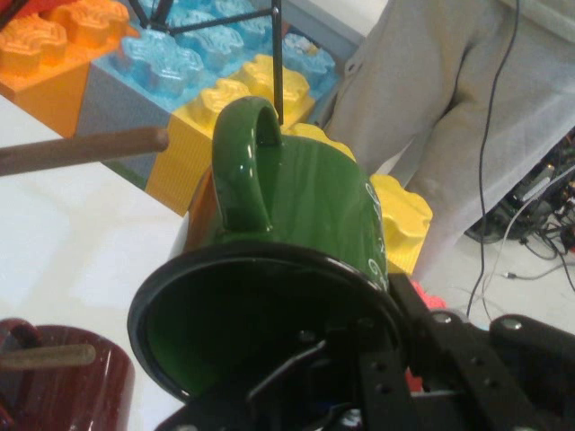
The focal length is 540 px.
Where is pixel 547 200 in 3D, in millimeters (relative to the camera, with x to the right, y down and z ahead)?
(958, -51, 2027)

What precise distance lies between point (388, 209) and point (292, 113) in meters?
0.287

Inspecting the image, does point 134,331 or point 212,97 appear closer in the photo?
point 134,331

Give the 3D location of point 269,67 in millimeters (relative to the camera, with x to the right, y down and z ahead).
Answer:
(-35, -277, 1027)

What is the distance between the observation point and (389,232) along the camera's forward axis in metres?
0.846

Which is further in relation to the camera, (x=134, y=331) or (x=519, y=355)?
(x=134, y=331)

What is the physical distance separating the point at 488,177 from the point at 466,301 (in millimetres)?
904

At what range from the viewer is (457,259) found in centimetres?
183.6

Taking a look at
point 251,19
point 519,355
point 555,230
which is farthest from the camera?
point 555,230

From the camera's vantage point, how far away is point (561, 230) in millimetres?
2130

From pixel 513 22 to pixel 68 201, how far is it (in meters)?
0.627

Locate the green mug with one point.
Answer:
[296, 216]

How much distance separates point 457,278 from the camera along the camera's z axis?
1.761m

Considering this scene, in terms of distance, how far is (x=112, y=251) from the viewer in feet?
1.612

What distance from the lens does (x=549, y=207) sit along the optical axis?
6.548 ft

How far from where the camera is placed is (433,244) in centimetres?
102.8

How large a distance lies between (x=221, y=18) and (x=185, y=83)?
0.716 feet

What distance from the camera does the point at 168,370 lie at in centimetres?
17.2
